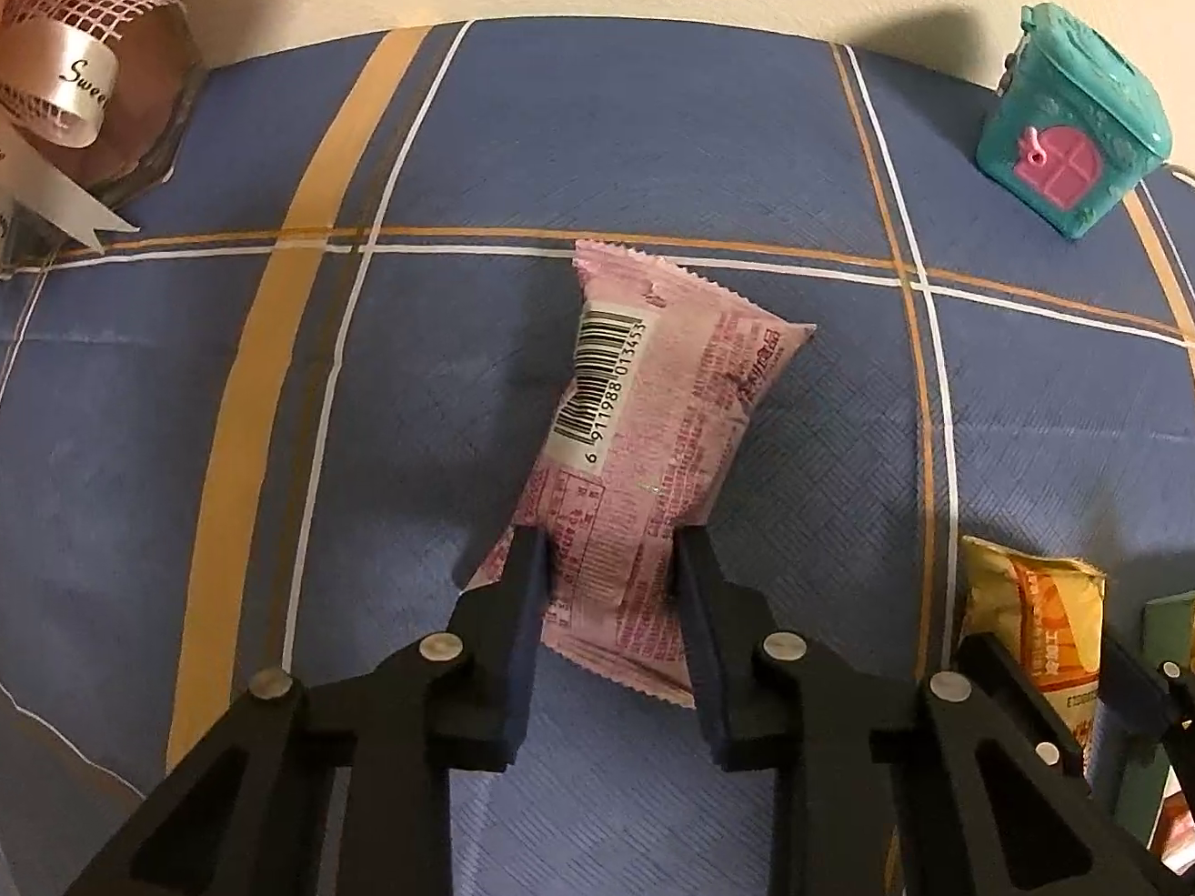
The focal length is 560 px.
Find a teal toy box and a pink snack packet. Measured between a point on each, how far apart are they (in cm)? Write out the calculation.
Teal toy box: pixel (1033, 151), depth ~ 17.6 cm
Pink snack packet: pixel (679, 360), depth ~ 12.4 cm
Offset in the image plane ~ 20.2 cm
Depth offset = 17.6 - 12.4 = 5.2 cm
Distance = sqrt(offset in the image plane**2 + depth offset**2) = sqrt(20.2**2 + 5.2**2) = 20.9 cm
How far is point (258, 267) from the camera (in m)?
0.186
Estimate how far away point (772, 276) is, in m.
0.181
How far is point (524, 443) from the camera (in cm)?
16.1
